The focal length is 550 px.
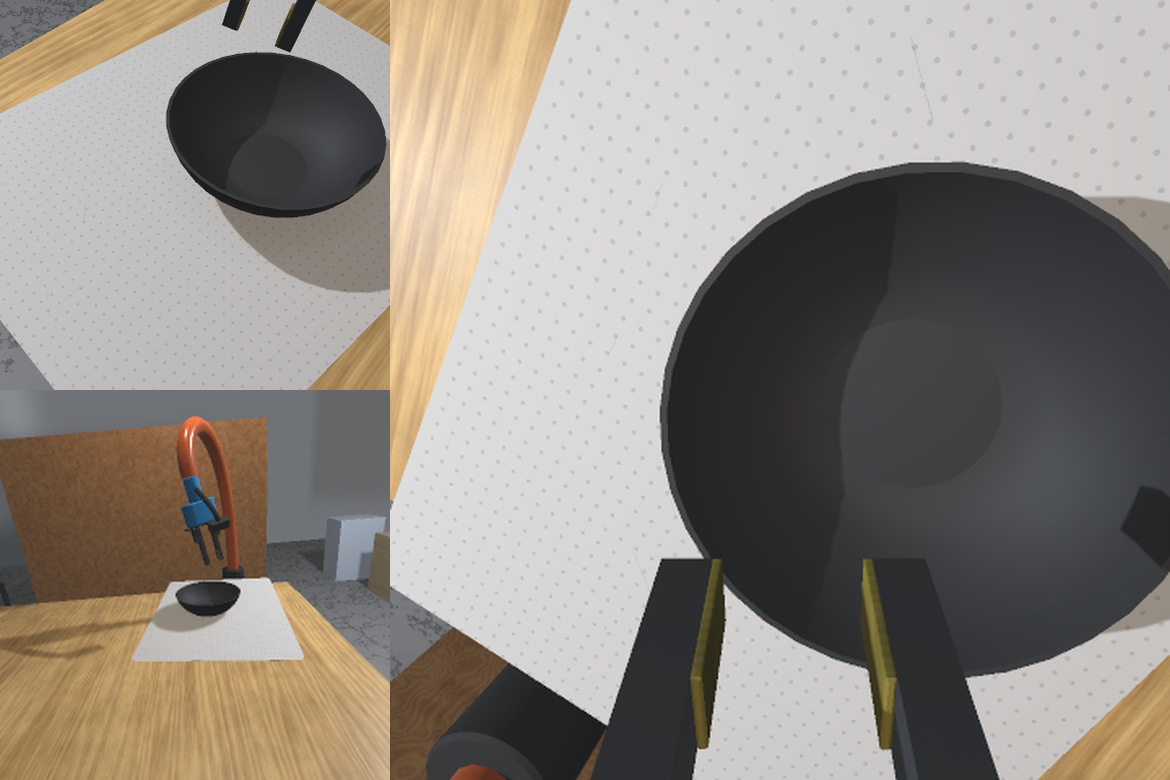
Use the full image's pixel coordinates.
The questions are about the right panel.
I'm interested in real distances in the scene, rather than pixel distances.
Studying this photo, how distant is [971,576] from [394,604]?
1.845 metres

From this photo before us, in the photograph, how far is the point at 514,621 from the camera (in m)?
0.336

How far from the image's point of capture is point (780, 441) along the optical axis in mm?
259

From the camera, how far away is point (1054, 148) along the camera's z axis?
0.717 ft

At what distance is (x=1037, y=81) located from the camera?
214mm

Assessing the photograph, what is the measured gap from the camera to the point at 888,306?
241 mm

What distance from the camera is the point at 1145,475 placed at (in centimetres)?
20.4

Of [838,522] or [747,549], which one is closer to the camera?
[747,549]

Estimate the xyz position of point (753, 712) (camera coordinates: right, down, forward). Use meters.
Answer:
(-0.015, 0.185, 0.318)

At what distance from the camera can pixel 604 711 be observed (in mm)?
340

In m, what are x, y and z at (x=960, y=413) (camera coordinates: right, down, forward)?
(0.081, 0.011, 0.248)

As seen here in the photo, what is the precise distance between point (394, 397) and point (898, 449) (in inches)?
10.92

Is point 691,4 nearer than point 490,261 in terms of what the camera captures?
Yes

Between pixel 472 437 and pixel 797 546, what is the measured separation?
0.630 ft

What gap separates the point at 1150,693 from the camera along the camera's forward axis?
268 millimetres

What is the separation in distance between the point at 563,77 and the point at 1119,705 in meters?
0.397
